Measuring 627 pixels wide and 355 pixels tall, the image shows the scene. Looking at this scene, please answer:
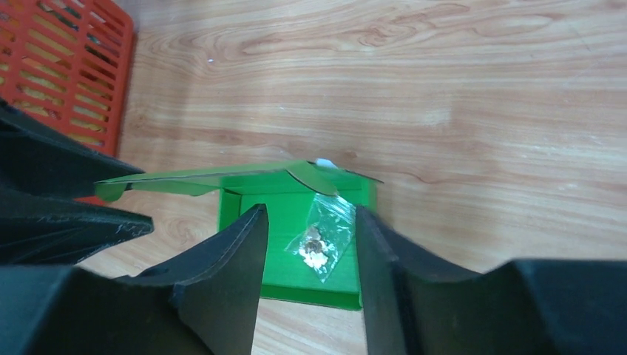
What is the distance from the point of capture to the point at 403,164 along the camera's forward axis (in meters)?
0.225

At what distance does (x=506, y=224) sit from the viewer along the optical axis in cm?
19.0

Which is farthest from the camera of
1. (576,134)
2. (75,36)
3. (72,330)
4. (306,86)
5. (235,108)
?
(75,36)

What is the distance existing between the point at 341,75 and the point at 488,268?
176mm

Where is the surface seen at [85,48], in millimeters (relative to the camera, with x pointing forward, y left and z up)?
(354, 254, 143)

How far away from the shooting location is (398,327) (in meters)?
0.070

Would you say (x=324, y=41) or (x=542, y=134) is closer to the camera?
(x=542, y=134)

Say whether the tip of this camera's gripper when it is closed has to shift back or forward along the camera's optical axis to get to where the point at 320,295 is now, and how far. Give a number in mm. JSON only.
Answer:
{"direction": "forward", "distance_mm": 81}

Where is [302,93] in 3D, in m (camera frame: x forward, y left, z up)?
(0.277, 0.007, 0.072)

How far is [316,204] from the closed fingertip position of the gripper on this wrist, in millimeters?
100

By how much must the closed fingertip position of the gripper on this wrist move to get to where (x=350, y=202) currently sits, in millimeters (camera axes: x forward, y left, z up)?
(85, -36, -2)

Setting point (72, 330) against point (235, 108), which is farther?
point (235, 108)

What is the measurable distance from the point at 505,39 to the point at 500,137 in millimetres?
69

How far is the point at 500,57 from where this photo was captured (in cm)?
20.9

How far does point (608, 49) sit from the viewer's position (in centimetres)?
18.4

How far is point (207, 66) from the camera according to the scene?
341 millimetres

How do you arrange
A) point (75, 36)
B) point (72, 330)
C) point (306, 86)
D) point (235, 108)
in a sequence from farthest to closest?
point (75, 36), point (235, 108), point (306, 86), point (72, 330)

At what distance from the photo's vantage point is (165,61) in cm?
37.7

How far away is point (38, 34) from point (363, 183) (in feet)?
1.158

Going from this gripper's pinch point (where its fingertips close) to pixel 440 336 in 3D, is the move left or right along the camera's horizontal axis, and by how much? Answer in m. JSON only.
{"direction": "right", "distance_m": 0.029}

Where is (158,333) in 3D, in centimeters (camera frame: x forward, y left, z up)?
(5.3, 2.6, -2.7)

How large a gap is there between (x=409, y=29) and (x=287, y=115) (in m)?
0.119

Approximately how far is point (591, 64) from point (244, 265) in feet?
0.743

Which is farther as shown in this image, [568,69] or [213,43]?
[213,43]

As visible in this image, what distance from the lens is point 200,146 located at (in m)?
0.324

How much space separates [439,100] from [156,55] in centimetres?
34.1

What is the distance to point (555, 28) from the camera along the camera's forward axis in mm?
198
